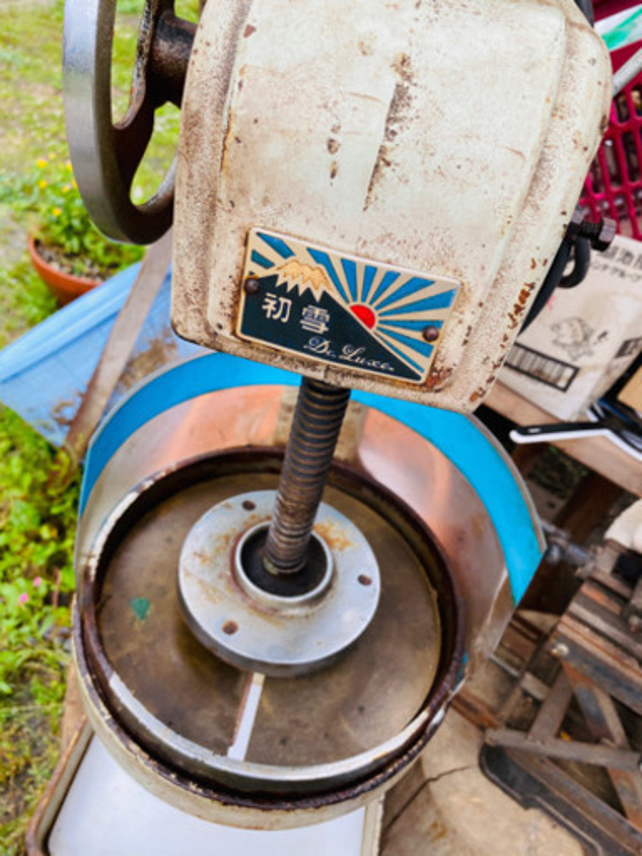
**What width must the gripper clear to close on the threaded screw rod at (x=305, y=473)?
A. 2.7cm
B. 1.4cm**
A. 2.7cm

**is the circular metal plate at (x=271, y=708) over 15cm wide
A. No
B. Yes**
B. Yes

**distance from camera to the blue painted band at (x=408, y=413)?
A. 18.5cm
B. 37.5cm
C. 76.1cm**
C. 76.1cm

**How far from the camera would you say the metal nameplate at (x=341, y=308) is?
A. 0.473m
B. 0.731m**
A. 0.473m

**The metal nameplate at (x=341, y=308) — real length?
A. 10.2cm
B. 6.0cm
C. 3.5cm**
A. 10.2cm

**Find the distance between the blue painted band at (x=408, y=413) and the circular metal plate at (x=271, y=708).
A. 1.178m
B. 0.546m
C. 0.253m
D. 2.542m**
C. 0.253m

